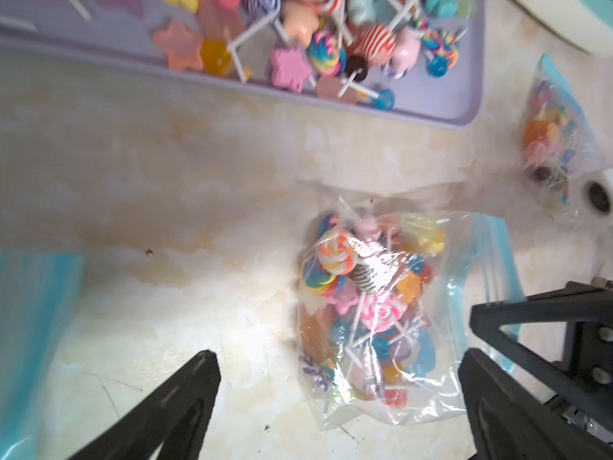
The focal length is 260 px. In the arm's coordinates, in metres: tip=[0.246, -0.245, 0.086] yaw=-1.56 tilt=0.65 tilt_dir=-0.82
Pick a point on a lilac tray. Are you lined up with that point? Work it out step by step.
Lilac tray: at (112, 40)
Going straight down, the gripper lands at: (276, 303)
Gap right in the image ≈ -0.074 m
Gap up in the image ≈ 0.126 m
Image right, in the arm's axes = (cos(yaw), sin(yaw)) = (cos(-1.56), sin(-1.56)) = (0.011, -1.000)
Image up, in the arm's axes = (-sin(yaw), cos(yaw)) = (1.000, 0.011)
Move = gap right * image right + gap up * image up = -0.074 * (0.011, -1.000) + 0.126 * (1.000, 0.011) = (0.125, 0.075) m
New position = tip + move = (0.246, -0.245) + (0.125, 0.075) = (0.371, -0.170) m
Length of the move = sqrt(0.125^2 + 0.075^2) = 0.146 m
Lined up (within 0.02 m)? 0.146 >= 0.02, so no
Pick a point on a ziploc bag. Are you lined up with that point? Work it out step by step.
Ziploc bag: at (399, 272)
Going straight down, the gripper lands at: (276, 303)
Gap right in the image ≈ 0.076 m
Gap up in the image ≈ 0.015 m
Image right, in the arm's axes = (cos(yaw), sin(yaw)) = (cos(-1.56), sin(-1.56)) = (0.011, -1.000)
Image up, in the arm's axes = (-sin(yaw), cos(yaw)) = (1.000, 0.011)
Move = gap right * image right + gap up * image up = 0.076 * (0.011, -1.000) + 0.015 * (1.000, 0.011) = (0.016, -0.076) m
New position = tip + move = (0.246, -0.245) + (0.016, -0.076) = (0.262, -0.321) m
Length of the move = sqrt(0.016^2 + (-0.076)^2) = 0.078 m
Lined up (within 0.02 m)? 0.078 >= 0.02, so no
